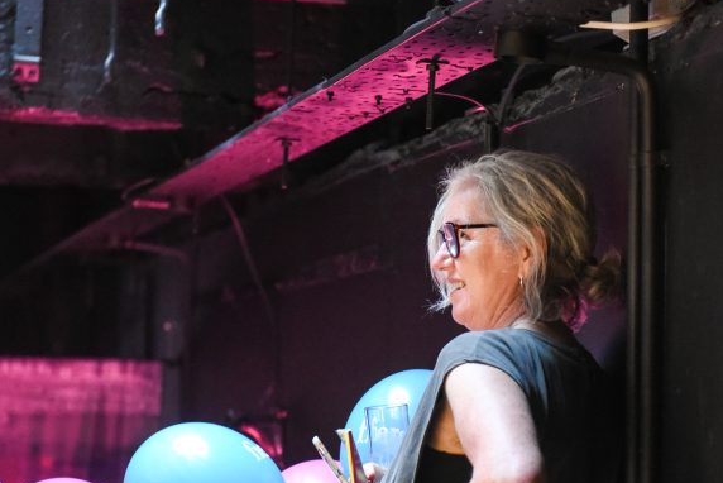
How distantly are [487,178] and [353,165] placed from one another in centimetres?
234

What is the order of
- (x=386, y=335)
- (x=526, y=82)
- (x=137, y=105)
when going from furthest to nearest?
(x=137, y=105) → (x=386, y=335) → (x=526, y=82)

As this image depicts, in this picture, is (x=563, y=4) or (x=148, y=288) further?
(x=148, y=288)

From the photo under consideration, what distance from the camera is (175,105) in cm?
529

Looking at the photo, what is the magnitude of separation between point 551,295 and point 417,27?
0.63 m

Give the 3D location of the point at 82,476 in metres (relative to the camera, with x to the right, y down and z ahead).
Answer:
(-1.31, 1.11, 7.31)

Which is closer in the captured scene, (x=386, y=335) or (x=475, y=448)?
(x=475, y=448)

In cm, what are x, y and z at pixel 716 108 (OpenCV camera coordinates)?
(56, -21, 239)

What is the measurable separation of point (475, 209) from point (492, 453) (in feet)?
1.58

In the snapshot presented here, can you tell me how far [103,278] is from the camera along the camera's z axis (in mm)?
9184

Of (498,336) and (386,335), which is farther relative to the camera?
(386,335)

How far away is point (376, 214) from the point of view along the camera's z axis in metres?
4.58

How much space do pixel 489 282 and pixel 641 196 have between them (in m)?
0.31

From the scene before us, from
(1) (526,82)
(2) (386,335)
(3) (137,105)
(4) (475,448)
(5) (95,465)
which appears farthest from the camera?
(5) (95,465)

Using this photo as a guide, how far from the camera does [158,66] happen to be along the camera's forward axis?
5269 millimetres

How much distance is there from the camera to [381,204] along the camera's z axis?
4.54 metres

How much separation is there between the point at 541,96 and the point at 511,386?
1044 millimetres

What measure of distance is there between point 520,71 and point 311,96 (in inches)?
32.4

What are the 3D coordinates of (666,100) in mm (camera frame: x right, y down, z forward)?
(511, -237, 2559)

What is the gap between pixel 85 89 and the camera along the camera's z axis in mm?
5206

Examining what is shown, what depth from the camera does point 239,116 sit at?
535cm

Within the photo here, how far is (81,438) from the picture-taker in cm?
733

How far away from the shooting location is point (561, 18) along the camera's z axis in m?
2.59
